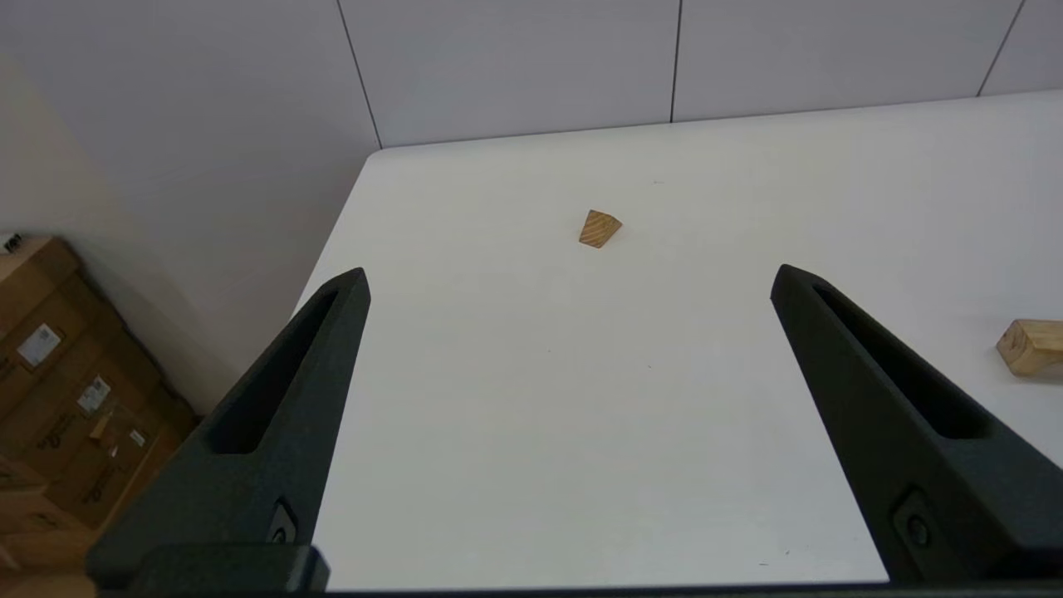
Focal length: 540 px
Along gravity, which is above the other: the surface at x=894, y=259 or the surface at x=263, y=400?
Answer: It's the surface at x=263, y=400.
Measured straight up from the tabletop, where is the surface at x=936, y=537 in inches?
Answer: It's 9.7 in up.
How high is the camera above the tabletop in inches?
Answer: It's 12.7 in up.
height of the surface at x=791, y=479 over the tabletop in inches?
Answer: Its height is 0.0 in.
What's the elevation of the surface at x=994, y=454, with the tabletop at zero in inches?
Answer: Its height is 10.1 in.
